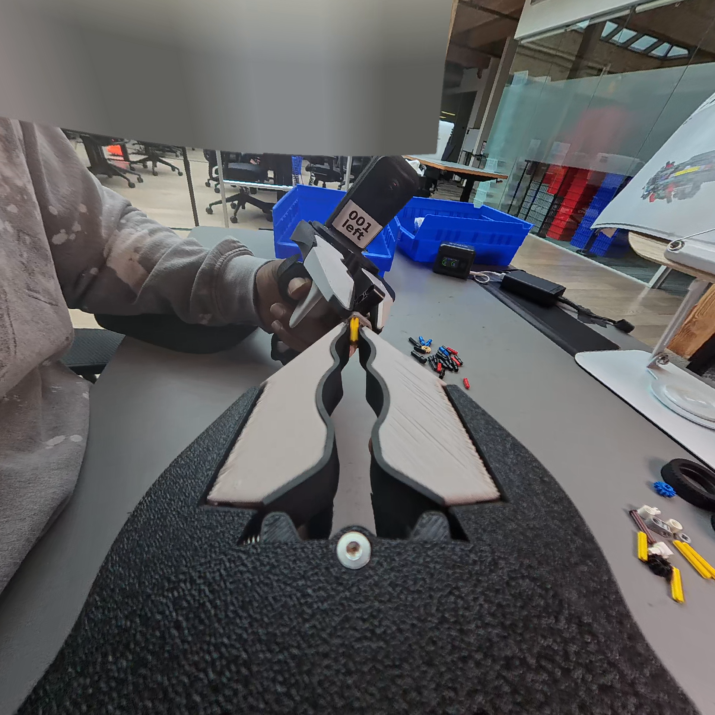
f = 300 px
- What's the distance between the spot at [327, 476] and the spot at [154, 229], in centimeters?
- Approximately 36.0 centimeters.
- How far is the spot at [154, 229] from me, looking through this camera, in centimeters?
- It's roughly 31.6 centimeters from the lens.
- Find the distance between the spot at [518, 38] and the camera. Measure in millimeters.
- Roughly 4670 millimeters.
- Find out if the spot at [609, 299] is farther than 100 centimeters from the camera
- yes
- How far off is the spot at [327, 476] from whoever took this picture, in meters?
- I'd estimate 0.071 meters.
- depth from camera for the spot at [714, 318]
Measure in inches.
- I'd estimate 71.6 inches.
